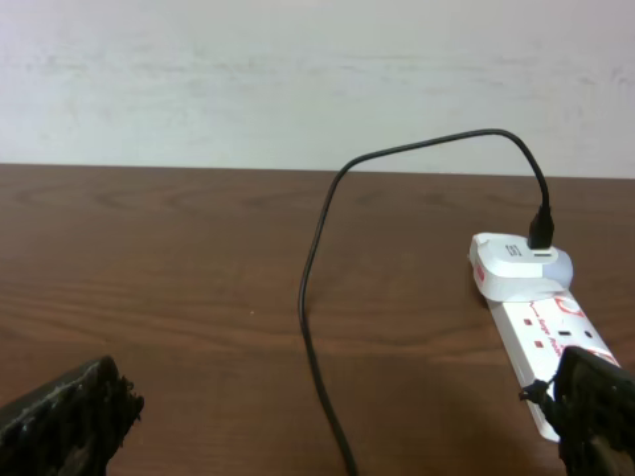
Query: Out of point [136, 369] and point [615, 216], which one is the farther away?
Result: point [615, 216]
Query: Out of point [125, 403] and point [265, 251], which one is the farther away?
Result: point [265, 251]
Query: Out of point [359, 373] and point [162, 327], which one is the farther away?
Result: point [162, 327]
